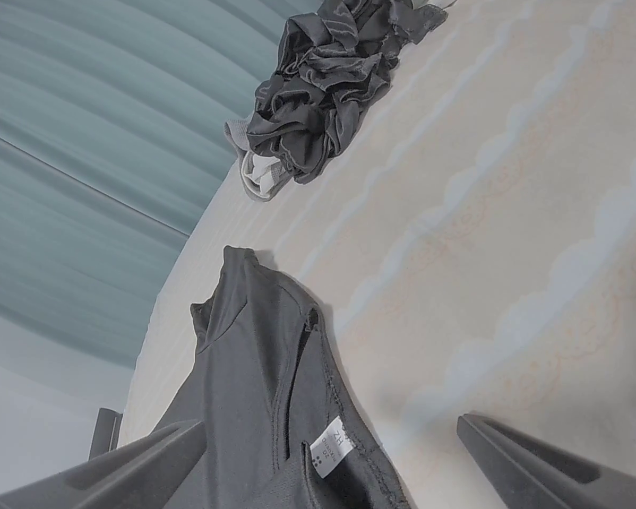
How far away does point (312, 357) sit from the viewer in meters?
0.17

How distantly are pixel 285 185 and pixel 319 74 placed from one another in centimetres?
15.9

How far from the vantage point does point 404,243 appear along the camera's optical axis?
0.16m

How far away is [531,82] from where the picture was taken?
0.431 ft

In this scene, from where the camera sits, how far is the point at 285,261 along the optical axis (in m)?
0.28

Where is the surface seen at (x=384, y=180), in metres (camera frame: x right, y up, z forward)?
(0.051, 0.057, 0.206)

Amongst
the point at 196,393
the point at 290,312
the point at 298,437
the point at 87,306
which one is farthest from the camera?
the point at 87,306

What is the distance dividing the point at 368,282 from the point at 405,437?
0.09 m

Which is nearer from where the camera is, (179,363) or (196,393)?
(196,393)

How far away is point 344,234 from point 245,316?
5.71 inches

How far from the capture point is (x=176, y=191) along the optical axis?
152.2 centimetres

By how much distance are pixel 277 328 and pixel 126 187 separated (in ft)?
5.55

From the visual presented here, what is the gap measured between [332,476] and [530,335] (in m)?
0.12

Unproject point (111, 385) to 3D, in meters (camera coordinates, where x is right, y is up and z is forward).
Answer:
(-1.867, -1.115, 1.927)

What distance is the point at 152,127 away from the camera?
51.30 inches

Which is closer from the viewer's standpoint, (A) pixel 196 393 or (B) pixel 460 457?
(B) pixel 460 457

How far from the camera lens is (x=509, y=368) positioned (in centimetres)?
8.3

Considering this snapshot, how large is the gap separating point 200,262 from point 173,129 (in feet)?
3.56

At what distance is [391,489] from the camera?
8.9 cm

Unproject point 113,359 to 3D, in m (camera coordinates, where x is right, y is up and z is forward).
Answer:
(-1.911, -0.918, 2.079)

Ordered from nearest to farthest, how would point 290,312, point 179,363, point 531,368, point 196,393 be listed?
1. point 531,368
2. point 290,312
3. point 196,393
4. point 179,363

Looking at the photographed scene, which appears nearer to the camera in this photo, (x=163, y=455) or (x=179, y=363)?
(x=163, y=455)

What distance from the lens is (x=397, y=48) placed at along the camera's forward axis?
0.32 metres
